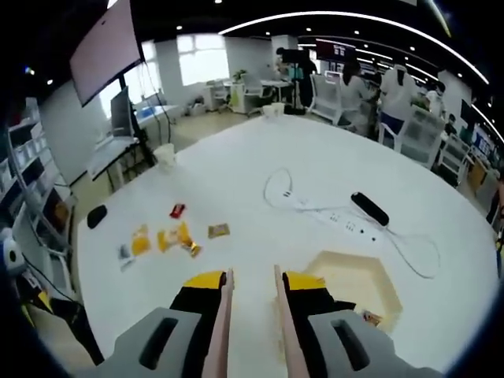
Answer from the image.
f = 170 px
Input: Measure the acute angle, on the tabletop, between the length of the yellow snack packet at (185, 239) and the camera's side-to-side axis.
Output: Approximately 52 degrees
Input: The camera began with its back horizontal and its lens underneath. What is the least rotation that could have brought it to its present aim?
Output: Approximately 49 degrees
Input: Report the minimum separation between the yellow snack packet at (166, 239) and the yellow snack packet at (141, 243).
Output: Approximately 18 mm
